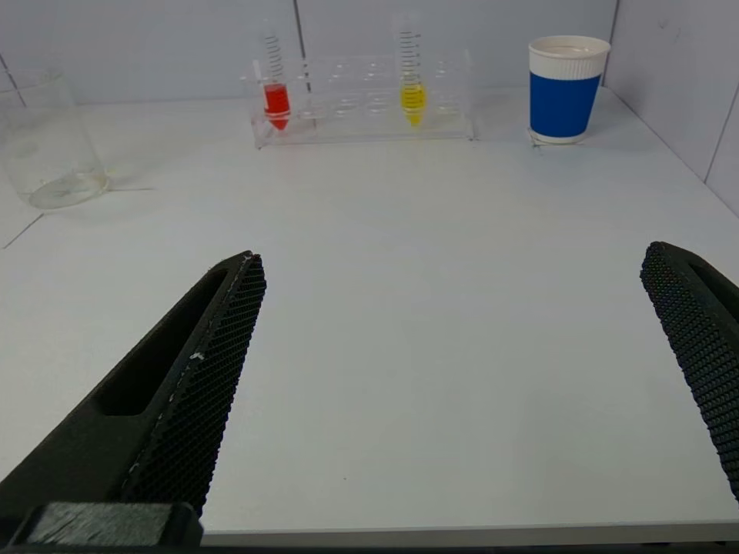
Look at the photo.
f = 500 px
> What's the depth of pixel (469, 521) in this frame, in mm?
It's roughly 211mm from the lens.
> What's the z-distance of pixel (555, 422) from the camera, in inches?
Looks like 9.6in.
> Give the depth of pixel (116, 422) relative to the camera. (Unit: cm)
It's roughly 7.8cm from the lens.
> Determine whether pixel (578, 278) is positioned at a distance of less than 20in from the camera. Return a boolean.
True
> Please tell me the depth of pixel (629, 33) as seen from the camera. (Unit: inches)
That's 22.3in.
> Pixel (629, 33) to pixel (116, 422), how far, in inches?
That's roughly 26.5in.
